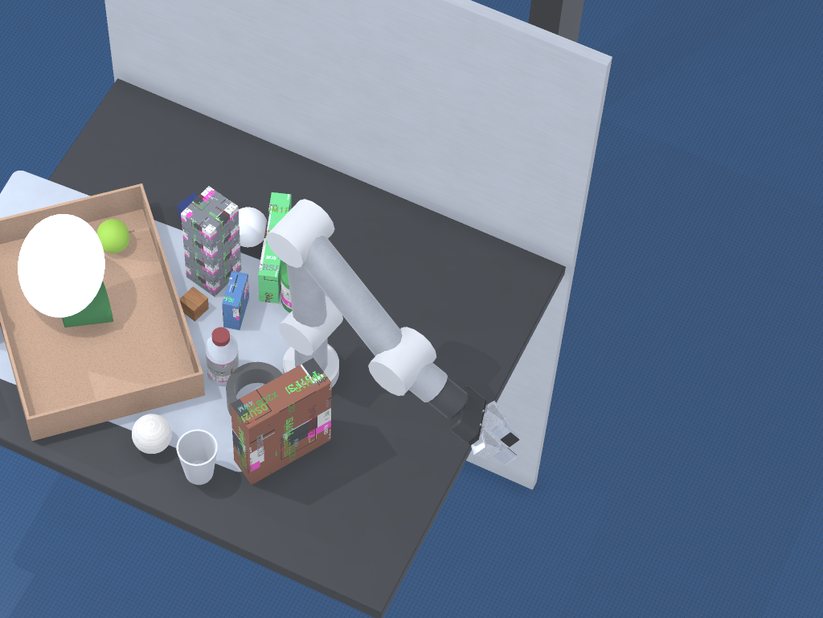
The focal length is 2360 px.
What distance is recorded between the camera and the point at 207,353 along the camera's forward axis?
3.949m

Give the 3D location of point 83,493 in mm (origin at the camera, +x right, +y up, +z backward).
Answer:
(-677, -381, -4877)

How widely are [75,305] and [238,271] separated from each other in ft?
0.999

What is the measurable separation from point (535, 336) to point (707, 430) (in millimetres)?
739

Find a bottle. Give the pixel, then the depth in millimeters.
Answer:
[221, 356], 3939 millimeters

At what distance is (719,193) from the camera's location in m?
5.320

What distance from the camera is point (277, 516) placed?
153.45 inches

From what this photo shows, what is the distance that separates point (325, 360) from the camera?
156.72 inches

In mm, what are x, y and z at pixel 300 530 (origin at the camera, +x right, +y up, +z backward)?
(-183, -365, -3885)

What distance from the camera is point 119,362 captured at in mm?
4033

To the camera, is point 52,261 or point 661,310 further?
point 661,310

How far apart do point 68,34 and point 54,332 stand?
1.591m

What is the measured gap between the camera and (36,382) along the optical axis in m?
4.007

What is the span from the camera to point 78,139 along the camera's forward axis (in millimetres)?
4272

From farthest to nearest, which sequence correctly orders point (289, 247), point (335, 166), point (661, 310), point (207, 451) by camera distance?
point (661, 310)
point (335, 166)
point (207, 451)
point (289, 247)

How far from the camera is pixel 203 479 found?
3.906m

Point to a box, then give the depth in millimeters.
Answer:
(281,421), 3804 millimeters

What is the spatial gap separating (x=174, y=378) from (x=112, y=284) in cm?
22.0
